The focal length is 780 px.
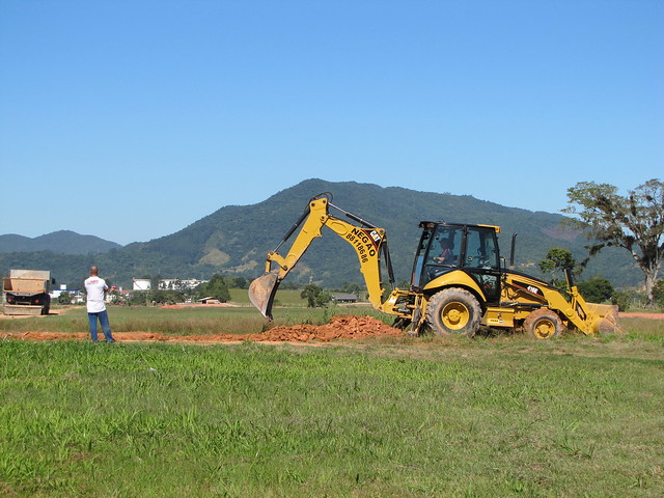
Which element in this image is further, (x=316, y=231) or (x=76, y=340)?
(x=316, y=231)

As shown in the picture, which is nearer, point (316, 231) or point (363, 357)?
point (363, 357)

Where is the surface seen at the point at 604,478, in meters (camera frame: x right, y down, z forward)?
(2.40, 2.03, 6.90)

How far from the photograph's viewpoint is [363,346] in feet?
58.2

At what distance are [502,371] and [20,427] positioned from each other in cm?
813

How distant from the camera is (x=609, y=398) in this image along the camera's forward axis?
424 inches

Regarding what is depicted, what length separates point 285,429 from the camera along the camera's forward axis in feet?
26.7

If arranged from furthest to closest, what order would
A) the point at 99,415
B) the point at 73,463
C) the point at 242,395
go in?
the point at 242,395 → the point at 99,415 → the point at 73,463

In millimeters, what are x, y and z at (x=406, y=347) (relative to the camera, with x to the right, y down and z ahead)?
(1659, 2192, 17500)

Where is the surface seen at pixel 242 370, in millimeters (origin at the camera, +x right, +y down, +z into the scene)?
(-1376, 1869, 12000)

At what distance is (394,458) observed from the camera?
7293 mm

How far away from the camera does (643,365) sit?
1463cm

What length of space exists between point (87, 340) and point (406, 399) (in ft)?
29.9

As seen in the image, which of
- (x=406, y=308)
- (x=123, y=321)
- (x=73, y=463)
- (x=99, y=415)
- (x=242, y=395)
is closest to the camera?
(x=73, y=463)

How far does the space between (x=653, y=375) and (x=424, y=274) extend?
7265 millimetres

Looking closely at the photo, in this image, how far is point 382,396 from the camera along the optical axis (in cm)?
1019

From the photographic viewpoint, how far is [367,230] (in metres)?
20.9

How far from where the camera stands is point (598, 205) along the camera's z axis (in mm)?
51062

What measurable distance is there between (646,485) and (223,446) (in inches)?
150

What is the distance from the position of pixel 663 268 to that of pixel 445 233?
48124 millimetres

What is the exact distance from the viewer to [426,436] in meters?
8.13

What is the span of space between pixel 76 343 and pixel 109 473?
8.62 meters
